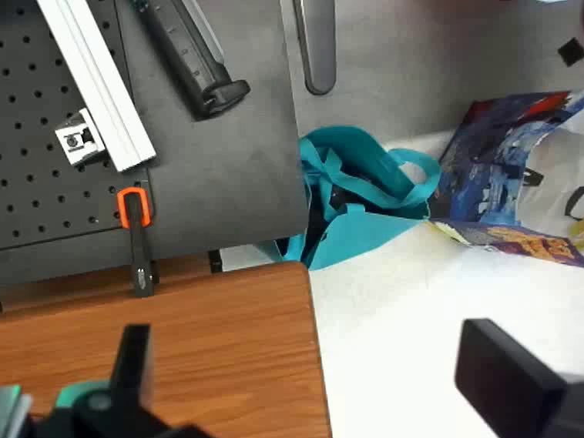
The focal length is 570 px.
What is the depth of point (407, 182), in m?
1.008
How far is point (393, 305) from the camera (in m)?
1.353
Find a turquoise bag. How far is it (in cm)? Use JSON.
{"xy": [368, 205], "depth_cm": 108.7}
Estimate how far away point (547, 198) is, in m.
1.188
